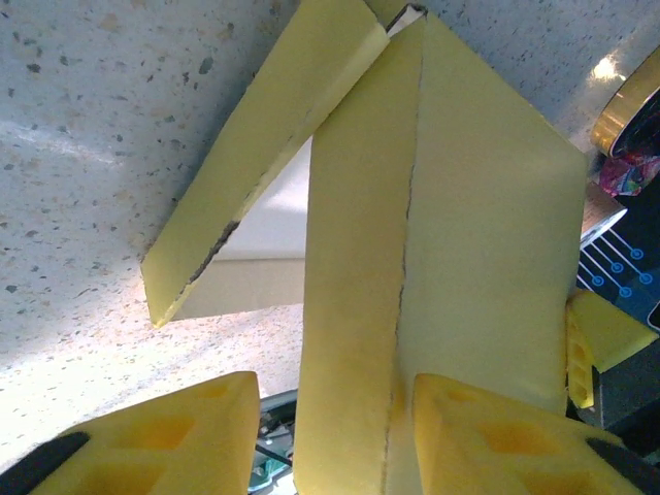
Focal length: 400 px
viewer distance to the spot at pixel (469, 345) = 13 centimetres
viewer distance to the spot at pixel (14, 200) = 12 centimetres
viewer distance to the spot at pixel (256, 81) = 12 centimetres
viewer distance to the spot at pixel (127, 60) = 10 centimetres
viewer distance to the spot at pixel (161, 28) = 10 centimetres
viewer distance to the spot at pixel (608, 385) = 20 centimetres
